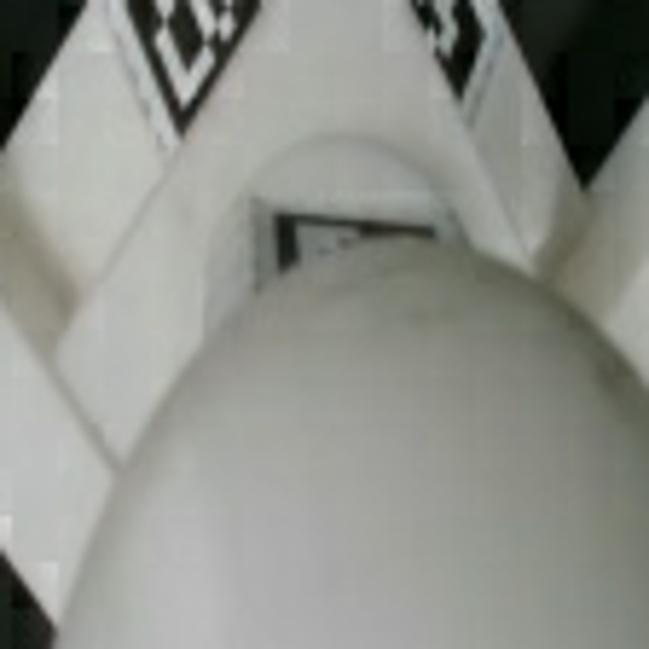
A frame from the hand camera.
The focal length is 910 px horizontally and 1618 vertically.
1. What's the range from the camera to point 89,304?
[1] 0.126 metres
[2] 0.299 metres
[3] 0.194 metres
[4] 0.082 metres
1
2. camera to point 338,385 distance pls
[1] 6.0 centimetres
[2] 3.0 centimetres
1
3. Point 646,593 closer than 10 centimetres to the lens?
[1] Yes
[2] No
1
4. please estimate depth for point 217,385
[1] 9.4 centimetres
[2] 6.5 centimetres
2
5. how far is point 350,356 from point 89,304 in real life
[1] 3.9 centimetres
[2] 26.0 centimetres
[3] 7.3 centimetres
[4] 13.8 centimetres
3
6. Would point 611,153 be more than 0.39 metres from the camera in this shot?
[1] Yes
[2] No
2
